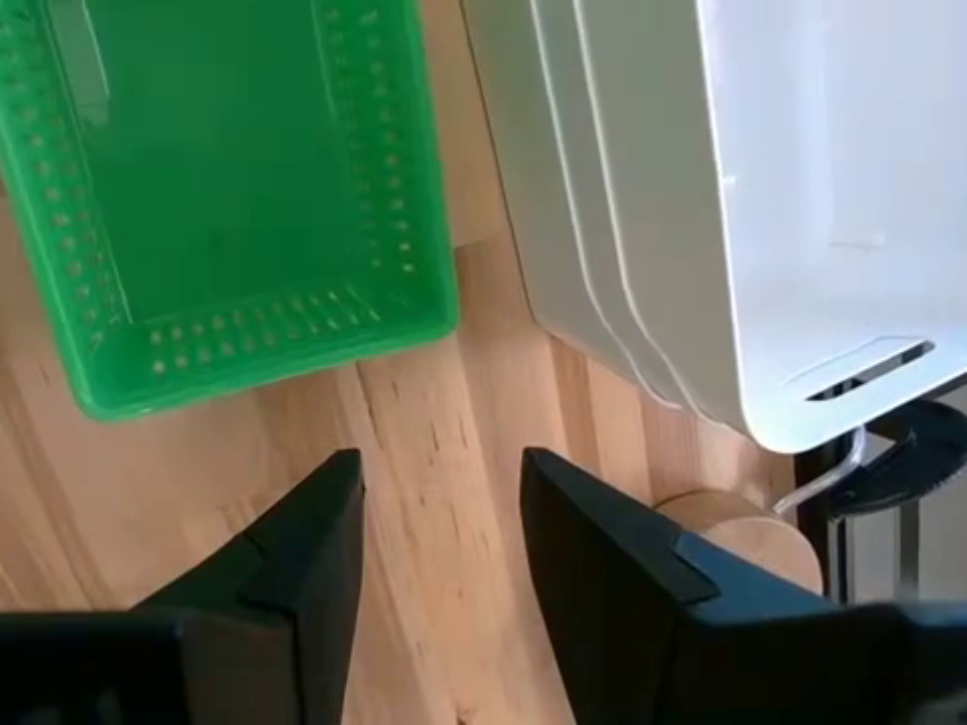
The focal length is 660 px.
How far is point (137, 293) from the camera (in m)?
0.234
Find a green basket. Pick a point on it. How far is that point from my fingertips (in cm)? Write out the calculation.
Where the fingertips would meet: at (451, 477), depth ≈ 10.9 cm
Green basket: at (212, 127), depth ≈ 23.2 cm
Forward = object depth - fingertip depth = 23.2 - 10.9 = 12.3 cm
Right of the fingertips ≈ -7.3 cm
Down from the fingertips ≈ -10.3 cm
Total distance = √(forward² + right² + down²) = √(12.3² + (-7.3)² + (-10.3)²) = 17.6 cm
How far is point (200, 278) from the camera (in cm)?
24.0
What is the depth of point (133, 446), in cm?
25.4
